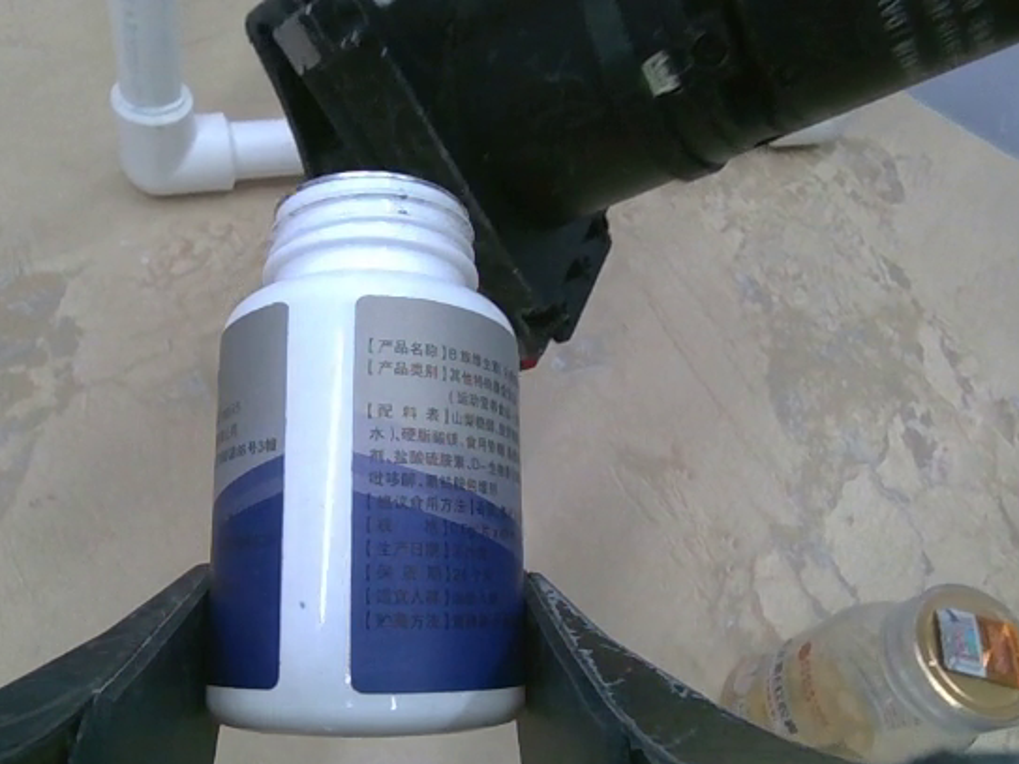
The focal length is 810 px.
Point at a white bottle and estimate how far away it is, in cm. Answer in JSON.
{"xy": [365, 599], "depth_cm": 10.8}
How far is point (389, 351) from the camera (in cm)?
11.5
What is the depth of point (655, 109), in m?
0.150
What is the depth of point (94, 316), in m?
0.337
